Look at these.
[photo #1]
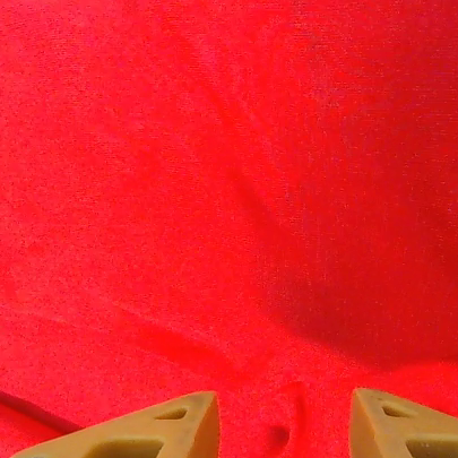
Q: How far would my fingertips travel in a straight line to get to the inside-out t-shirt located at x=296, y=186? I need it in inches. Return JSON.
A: {"estimate_in": 2}
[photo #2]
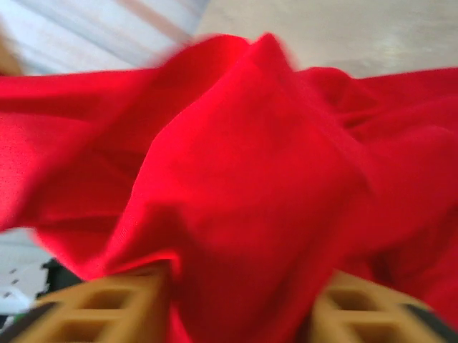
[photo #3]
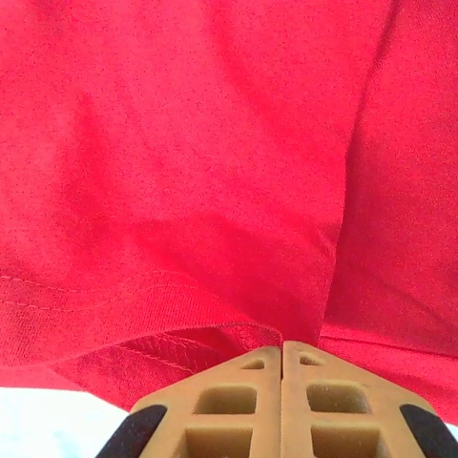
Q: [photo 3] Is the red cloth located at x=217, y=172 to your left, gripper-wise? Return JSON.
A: {"estimate": true}
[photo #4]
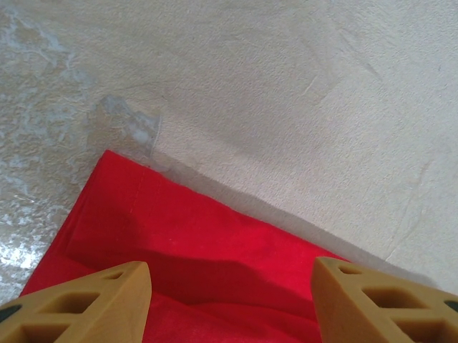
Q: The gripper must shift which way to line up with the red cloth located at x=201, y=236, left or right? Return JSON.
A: {"estimate": "left"}
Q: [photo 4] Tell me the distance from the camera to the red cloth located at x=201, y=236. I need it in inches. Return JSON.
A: {"estimate_in": 4}
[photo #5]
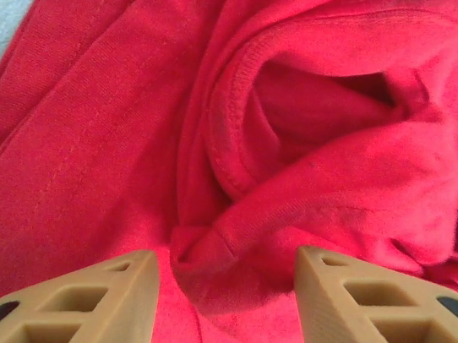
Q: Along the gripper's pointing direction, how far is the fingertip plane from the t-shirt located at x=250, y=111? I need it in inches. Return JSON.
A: {"estimate_in": 1}
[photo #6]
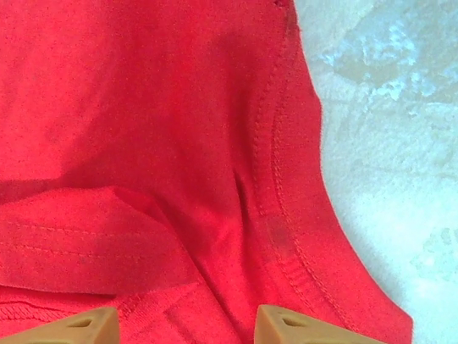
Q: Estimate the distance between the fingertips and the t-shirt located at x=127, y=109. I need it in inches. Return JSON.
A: {"estimate_in": 3}
